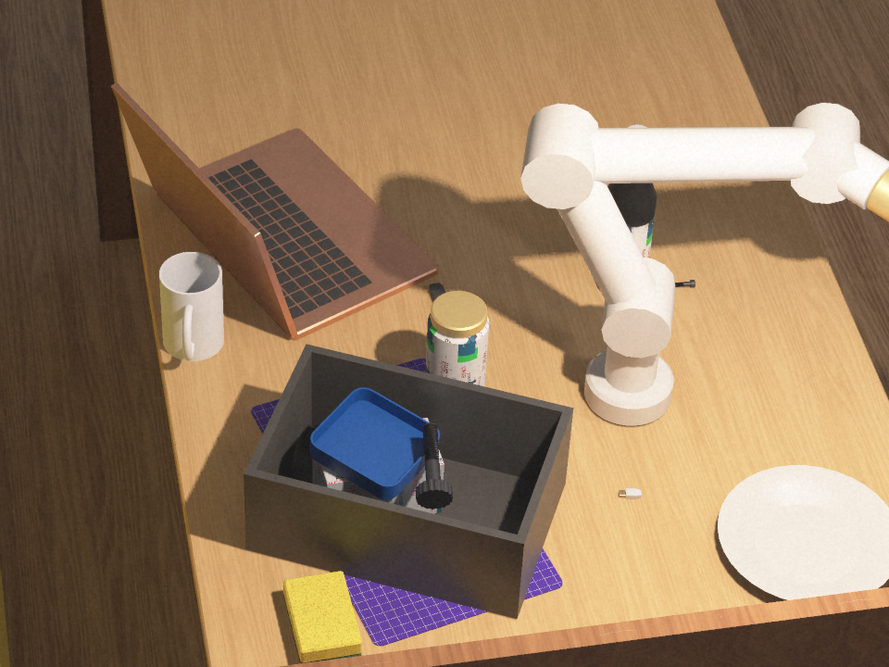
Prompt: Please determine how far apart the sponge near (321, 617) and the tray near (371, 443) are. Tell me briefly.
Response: Roughly 0.20 m in a straight line.

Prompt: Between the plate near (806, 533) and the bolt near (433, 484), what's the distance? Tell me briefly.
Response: Just about 0.43 m.

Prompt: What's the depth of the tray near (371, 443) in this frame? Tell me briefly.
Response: The depth is 2.71 m.

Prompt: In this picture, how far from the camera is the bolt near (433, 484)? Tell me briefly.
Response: Estimated at 2.63 m.

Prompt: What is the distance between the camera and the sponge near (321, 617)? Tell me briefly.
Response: Close to 2.62 m.

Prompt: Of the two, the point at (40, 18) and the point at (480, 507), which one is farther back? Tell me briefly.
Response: The point at (40, 18) is the farther one.

